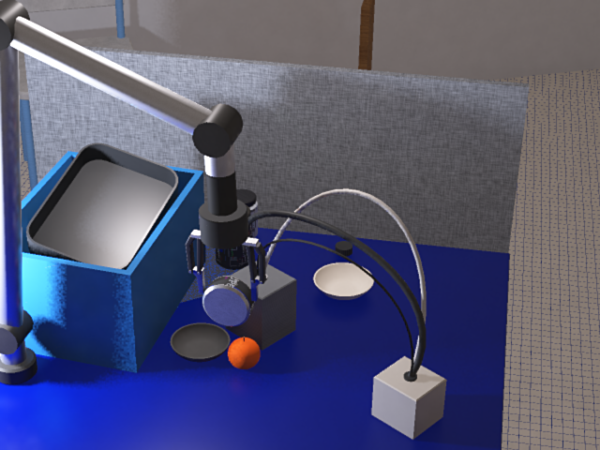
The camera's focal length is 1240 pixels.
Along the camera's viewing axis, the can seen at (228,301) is 7ft out.
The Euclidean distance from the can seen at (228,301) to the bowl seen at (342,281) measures 2ft.
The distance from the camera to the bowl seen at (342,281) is 8ft.
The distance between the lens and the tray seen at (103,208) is 8ft.
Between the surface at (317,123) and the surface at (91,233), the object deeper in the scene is the surface at (317,123).
